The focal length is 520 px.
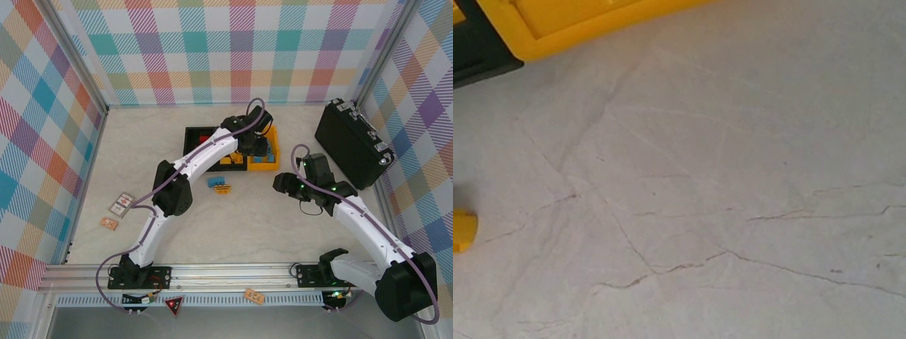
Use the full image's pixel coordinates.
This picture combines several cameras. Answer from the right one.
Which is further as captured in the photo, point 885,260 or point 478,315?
point 478,315

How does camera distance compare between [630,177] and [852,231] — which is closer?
[852,231]

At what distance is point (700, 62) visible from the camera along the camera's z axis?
233 mm

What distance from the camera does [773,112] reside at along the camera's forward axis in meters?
0.217

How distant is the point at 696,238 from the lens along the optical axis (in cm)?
22.4

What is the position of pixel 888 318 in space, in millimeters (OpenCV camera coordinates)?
(73, 53, 191)

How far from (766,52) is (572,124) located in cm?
9.9

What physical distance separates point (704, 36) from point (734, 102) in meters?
0.033

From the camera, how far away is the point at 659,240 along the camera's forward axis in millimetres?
231

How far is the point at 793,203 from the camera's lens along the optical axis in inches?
8.24

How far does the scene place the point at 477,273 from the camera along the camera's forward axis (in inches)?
10.88

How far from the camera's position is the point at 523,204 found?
0.267 meters

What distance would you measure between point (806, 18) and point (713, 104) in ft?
0.156

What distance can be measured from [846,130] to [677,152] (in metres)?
0.068

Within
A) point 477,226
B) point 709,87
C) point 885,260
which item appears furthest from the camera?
point 477,226

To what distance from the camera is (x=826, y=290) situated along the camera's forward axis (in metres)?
0.200

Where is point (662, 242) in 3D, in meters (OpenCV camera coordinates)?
(-0.008, 0.032, 0.231)

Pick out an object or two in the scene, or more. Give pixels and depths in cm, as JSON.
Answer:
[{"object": "bare table", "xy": [785, 208], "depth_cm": 21.0}]
